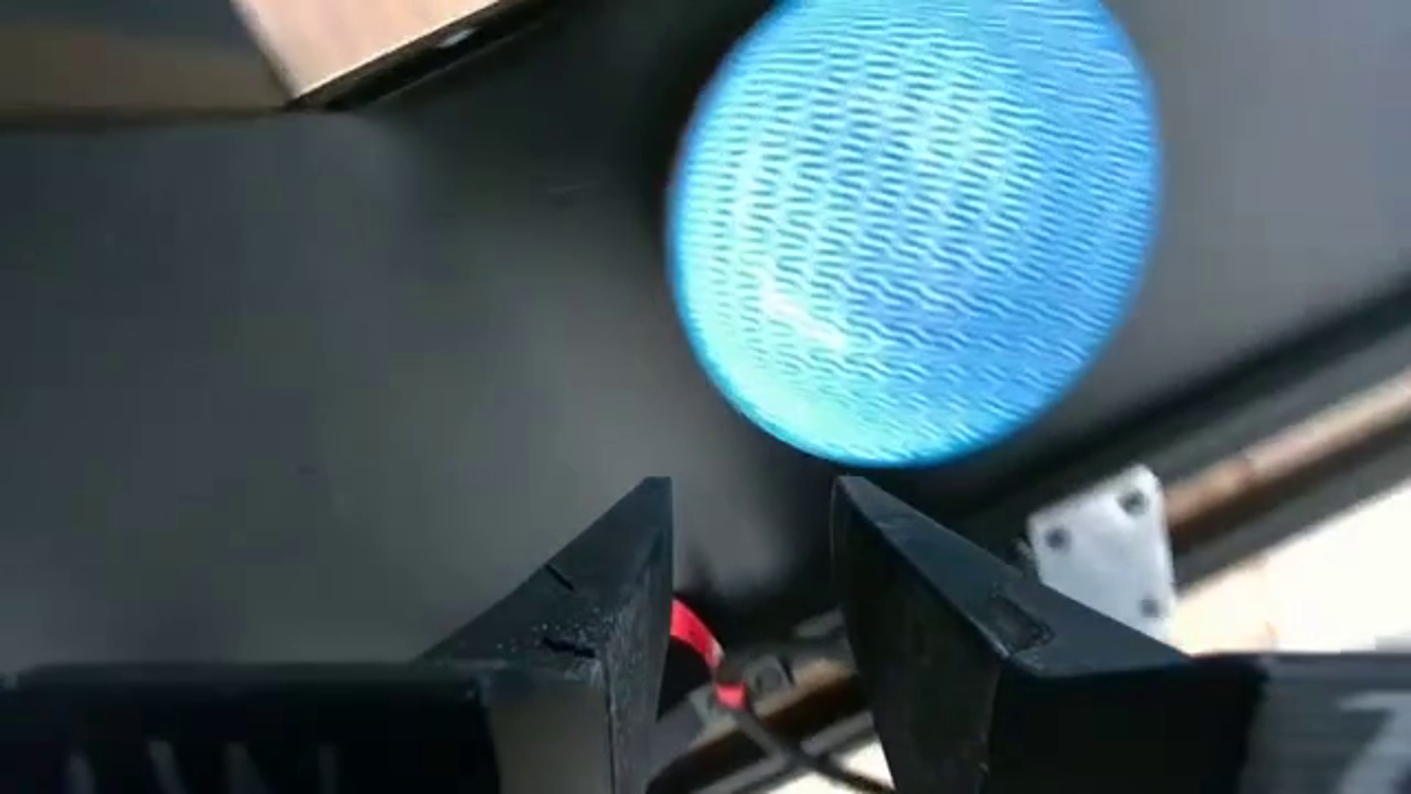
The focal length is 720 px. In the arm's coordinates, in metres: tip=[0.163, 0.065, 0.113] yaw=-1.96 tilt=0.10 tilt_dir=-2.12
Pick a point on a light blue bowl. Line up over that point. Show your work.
Light blue bowl: pixel (918, 184)
Spot straight below the gripper: (717, 367)
Gap right in the picture ≈ 0.048 m
Gap up in the picture ≈ 0.042 m
Picture right, in the arm's axes = (cos(yaw), sin(yaw)) = (cos(-1.96), sin(-1.96)) = (-0.379, -0.925)
Picture up, in the arm's axes = (-sin(yaw), cos(yaw)) = (0.925, -0.379)
Move = gap right × picture right + gap up × picture up = 0.048 × (-0.379, -0.925) + 0.042 × (0.925, -0.379) = (0.021, -0.060) m
New position = tip + move = (0.163, 0.065) + (0.021, -0.060) = (0.184, 0.005) m
Distance to move = √(0.021² + (-0.060)²) = 0.064 m
Lined up already (within 0.02 m)? 0.064 ≥ 0.02, so no
